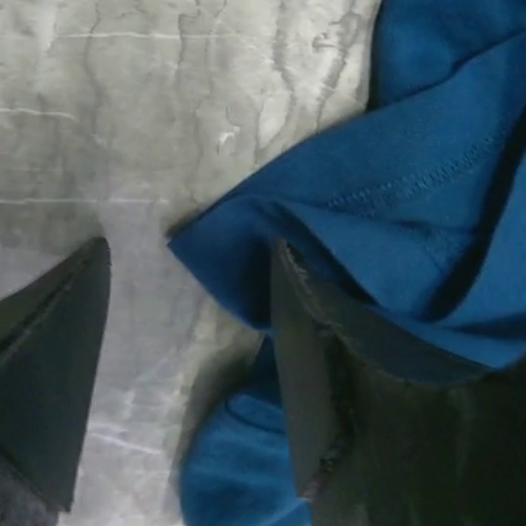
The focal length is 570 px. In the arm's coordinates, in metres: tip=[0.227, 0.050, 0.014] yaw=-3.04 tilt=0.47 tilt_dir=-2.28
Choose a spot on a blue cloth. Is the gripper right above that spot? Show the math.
Blue cloth: pixel (488, 200)
Where the gripper would land: (178, 238)
Offset right in the picture ≈ 0.074 m
Offset up in the picture ≈ 0.015 m
Picture right, in the arm's axes = (cos(yaw), sin(yaw)) = (cos(-3.04), sin(-3.04)) = (-0.995, -0.101)
Picture up, in the arm's axes = (-sin(yaw), cos(yaw)) = (0.101, -0.995)
Move = offset right × picture right + offset up × picture up = 0.074 × (-0.995, -0.101) + 0.015 × (0.101, -0.995) = (-0.072, -0.022) m
New position = tip + move = (0.227, 0.050) + (-0.072, -0.022) = (0.155, 0.028) m
Distance to move = √((-0.072)² + (-0.022)²) = 0.075 m
Lined up (within 0.02 m)? 0.075 ≥ 0.02, so no
